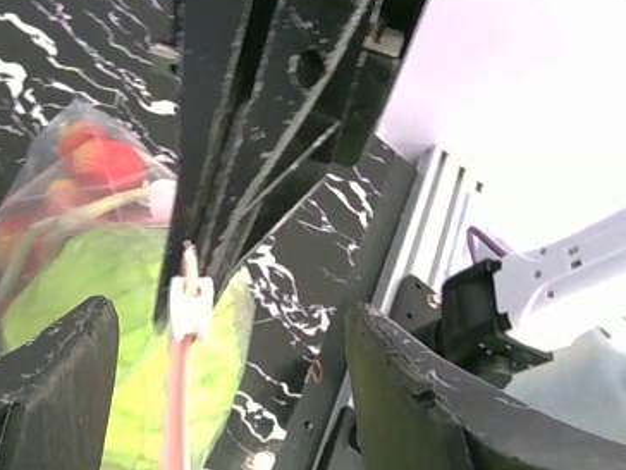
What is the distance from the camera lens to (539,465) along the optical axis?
64 millimetres

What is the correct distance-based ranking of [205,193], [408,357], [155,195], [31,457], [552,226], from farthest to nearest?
[552,226] → [155,195] → [205,193] → [408,357] → [31,457]

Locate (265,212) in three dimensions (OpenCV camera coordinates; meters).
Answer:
(-0.015, -0.007, 0.207)

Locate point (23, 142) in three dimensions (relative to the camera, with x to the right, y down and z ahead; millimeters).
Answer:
(-225, -72, 499)

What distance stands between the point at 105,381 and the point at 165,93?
514 millimetres

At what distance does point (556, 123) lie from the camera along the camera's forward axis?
77.6 centimetres

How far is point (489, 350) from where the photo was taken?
0.506 metres

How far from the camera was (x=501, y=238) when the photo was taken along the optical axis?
2.695 feet

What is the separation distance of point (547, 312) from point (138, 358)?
1.073ft

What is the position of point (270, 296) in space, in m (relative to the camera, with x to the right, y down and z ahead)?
(-0.037, 0.053, 0.576)

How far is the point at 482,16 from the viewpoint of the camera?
70.9cm

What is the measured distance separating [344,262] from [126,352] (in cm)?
43.4

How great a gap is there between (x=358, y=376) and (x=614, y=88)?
69.3cm

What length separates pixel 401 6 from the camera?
191 millimetres

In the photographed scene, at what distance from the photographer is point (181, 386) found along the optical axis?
182 millimetres

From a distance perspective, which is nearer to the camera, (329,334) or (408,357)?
(408,357)

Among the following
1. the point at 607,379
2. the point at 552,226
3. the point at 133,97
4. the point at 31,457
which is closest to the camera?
the point at 31,457

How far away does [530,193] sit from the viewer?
85.3 cm

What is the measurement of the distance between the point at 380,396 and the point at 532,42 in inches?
26.67

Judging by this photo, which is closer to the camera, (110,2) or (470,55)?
(110,2)

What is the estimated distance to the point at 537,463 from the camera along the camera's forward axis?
0.214 feet

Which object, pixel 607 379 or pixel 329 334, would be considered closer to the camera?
pixel 329 334
